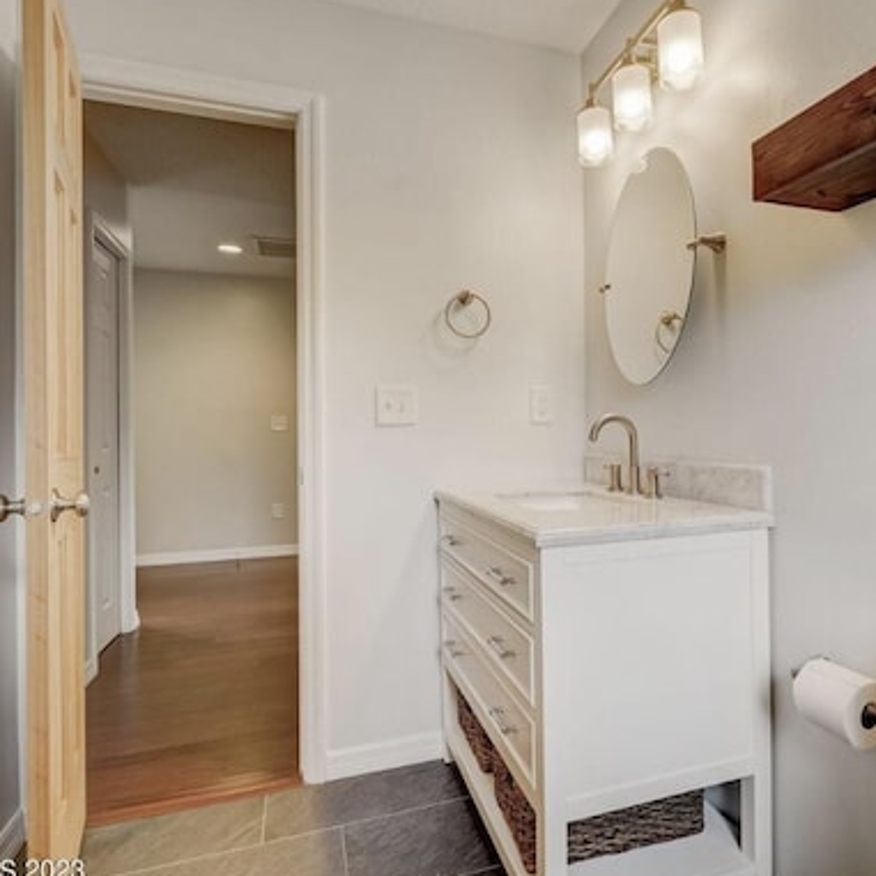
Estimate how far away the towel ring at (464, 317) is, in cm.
202.3
